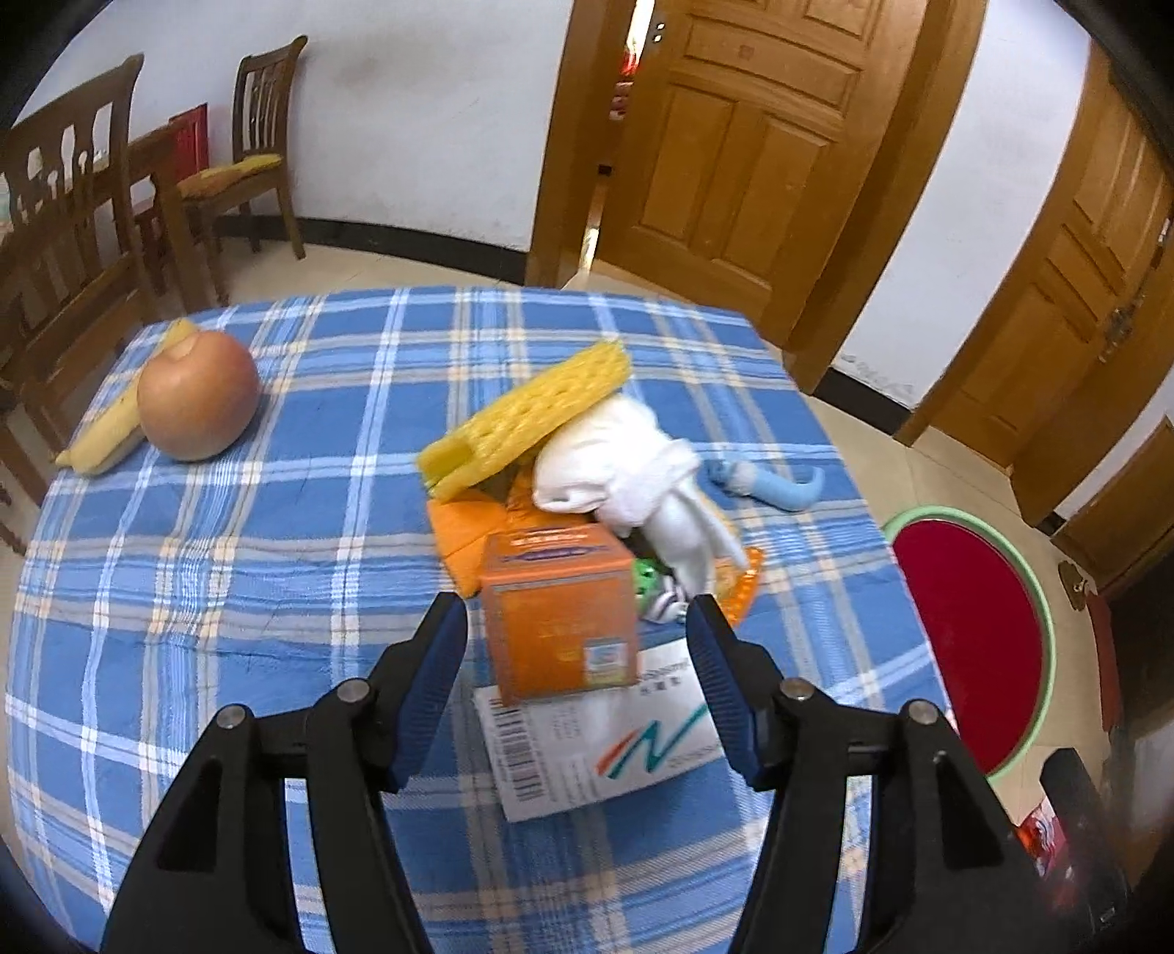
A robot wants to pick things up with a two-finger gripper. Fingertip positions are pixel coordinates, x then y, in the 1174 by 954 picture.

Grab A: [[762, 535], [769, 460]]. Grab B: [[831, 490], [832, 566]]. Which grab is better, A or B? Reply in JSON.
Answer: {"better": "A", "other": "misses"}

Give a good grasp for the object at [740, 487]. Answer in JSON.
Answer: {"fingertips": [[705, 479], [826, 500]]}

